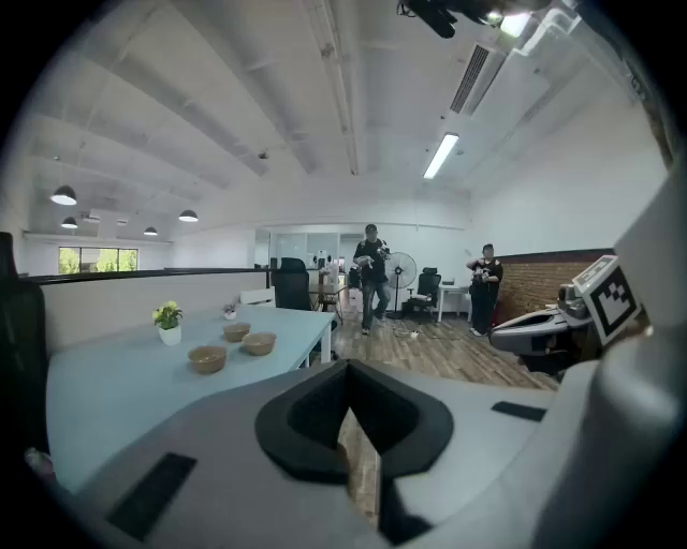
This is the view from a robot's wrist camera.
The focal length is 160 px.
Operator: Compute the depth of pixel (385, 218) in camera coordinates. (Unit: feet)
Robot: 11.8
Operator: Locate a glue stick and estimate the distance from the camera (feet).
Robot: not in the image
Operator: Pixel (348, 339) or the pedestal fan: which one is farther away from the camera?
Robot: pedestal fan
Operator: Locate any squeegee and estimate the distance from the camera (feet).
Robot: not found
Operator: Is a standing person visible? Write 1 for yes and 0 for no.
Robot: 1
